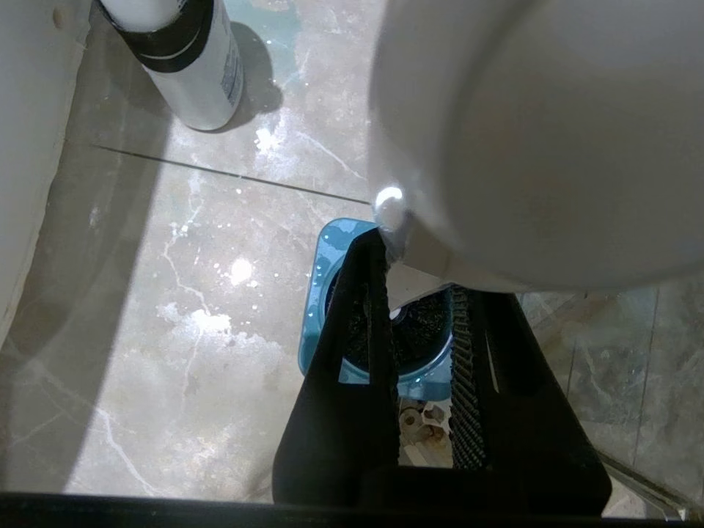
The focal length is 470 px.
Is the surface at [169, 39] located more distant from the camera compared to the surface at [1, 335]?
Answer:
no
is the surface at [228, 427] closer than 90 centimeters to the camera
Answer:
yes
Which of these is closer to the viewer: the surface at [1, 26] or the surface at [53, 415]?
Answer:
the surface at [1, 26]
